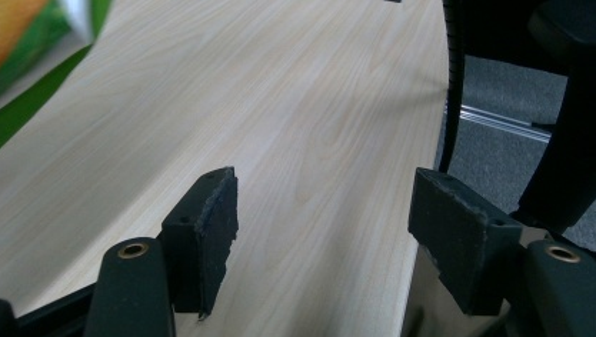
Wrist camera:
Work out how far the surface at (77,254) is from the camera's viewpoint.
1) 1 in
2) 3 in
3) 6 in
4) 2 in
3)
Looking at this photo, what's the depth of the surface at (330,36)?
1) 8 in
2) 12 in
2)
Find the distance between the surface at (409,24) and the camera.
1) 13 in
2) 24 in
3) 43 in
1)
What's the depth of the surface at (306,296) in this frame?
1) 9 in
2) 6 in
2)
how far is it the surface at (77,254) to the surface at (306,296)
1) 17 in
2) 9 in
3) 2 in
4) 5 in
4)
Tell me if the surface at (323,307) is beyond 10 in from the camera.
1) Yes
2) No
2)
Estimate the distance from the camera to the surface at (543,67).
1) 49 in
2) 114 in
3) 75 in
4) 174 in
1)
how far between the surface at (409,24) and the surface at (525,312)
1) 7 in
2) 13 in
2)
